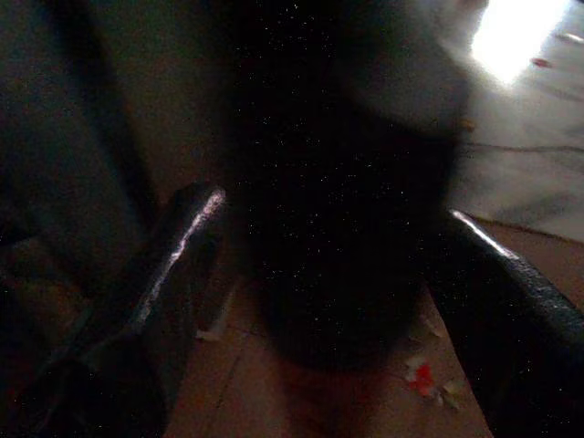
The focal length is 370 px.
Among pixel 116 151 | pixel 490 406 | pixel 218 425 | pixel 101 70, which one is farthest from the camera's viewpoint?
pixel 218 425

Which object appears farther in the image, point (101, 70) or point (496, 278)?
point (101, 70)

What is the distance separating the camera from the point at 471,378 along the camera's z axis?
0.076 m

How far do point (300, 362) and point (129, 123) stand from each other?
393 millimetres

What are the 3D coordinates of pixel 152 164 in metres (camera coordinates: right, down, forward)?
(-0.175, -0.069, 0.464)

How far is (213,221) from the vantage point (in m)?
0.085

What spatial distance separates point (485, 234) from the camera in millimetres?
82

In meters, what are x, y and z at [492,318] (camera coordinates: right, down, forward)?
(0.038, 0.018, 0.070)

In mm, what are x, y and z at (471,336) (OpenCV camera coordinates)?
(36, 24, 76)

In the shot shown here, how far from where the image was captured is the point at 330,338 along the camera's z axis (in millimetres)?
89

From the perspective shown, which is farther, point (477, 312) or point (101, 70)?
point (101, 70)

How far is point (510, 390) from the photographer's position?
64mm

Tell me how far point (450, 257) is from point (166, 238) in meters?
0.062

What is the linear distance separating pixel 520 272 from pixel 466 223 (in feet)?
0.066

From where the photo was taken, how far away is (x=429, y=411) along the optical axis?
741 millimetres

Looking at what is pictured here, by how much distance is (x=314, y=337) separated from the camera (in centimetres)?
8.9

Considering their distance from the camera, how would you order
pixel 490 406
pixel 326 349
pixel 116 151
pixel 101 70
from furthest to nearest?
pixel 116 151
pixel 101 70
pixel 326 349
pixel 490 406

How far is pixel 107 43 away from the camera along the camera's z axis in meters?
0.354

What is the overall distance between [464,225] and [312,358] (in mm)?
49

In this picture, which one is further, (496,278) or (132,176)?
(132,176)

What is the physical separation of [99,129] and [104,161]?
0.164 ft

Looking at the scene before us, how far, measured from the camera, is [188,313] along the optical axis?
75mm
